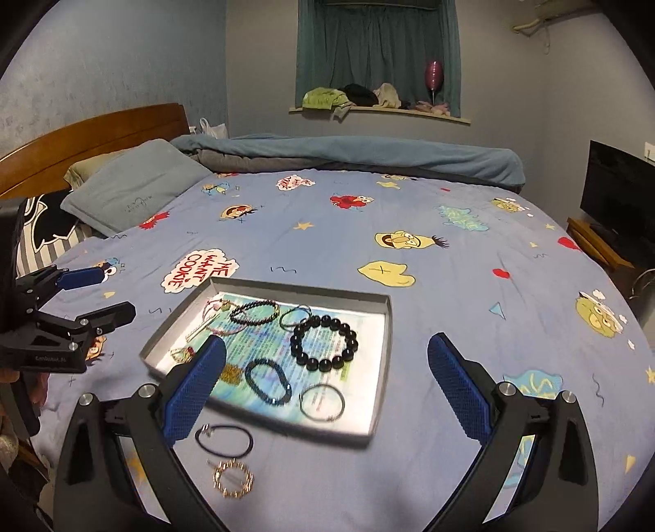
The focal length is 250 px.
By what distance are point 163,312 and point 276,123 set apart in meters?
2.208

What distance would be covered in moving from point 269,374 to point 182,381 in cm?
21.6

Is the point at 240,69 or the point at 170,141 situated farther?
the point at 240,69

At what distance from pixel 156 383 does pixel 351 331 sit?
0.876ft

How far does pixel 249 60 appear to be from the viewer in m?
1.684

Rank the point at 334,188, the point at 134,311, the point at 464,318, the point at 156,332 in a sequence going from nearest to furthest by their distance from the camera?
1. the point at 134,311
2. the point at 156,332
3. the point at 464,318
4. the point at 334,188

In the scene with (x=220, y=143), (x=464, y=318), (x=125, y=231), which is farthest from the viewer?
(x=220, y=143)

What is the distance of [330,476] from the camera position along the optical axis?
0.542ft

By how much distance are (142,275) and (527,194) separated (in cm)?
284.7

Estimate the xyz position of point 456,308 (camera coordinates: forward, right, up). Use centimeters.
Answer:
(33.5, 19.6, -6.0)

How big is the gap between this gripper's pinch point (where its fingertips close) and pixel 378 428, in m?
0.149

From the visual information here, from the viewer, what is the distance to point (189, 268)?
1.527ft

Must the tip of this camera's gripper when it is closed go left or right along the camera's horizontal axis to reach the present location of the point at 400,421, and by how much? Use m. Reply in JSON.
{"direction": "right", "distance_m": 0.074}

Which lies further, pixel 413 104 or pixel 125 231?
pixel 413 104

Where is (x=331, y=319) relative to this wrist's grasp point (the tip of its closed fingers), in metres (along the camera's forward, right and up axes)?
(0.197, 0.009, -0.031)

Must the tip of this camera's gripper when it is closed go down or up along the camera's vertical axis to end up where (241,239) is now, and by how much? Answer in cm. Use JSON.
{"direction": "up", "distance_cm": 10.5}

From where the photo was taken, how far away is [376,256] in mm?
471

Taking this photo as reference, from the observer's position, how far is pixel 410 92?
82.41 inches

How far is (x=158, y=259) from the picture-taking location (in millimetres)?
500

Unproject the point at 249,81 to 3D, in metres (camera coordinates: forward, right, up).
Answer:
(1.817, -0.701, 1.760)

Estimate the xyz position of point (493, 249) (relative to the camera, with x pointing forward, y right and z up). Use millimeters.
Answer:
(471, 379, 43)

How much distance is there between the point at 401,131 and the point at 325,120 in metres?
0.673

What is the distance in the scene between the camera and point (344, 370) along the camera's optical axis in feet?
0.883

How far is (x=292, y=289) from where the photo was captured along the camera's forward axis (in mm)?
358

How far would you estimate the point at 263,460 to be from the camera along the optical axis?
0.179 m

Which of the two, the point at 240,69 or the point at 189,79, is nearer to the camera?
the point at 189,79

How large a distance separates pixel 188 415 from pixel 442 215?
0.707 meters
